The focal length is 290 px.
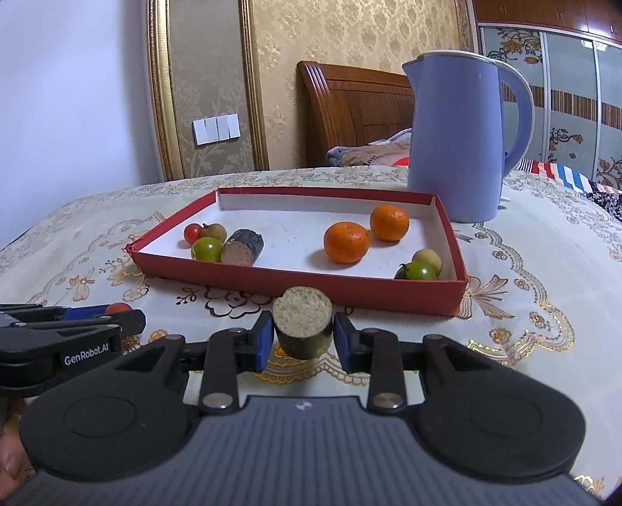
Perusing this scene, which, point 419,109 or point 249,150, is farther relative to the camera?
point 249,150

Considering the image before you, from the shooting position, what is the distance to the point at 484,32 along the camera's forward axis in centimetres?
226.6

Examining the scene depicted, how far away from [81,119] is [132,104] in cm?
19.8

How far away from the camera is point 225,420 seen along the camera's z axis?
0.166 feet

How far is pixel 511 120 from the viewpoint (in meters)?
2.54

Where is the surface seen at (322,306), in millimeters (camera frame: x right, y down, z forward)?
(9, 29, 137)

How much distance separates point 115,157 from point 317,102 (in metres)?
0.83

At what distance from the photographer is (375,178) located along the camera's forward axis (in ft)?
1.80

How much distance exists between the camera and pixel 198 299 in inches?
9.89

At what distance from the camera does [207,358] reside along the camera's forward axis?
0.249 ft

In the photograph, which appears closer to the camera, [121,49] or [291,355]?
[291,355]

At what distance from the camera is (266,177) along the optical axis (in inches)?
23.92

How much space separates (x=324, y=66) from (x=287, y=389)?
1.36 m

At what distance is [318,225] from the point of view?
0.36m

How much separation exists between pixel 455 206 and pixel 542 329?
223mm

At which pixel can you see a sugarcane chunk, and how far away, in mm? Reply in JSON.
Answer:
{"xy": [302, 321], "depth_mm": 132}

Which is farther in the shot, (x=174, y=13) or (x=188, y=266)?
(x=174, y=13)

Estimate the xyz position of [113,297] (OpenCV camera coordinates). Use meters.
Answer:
(-0.200, 0.054, 0.256)
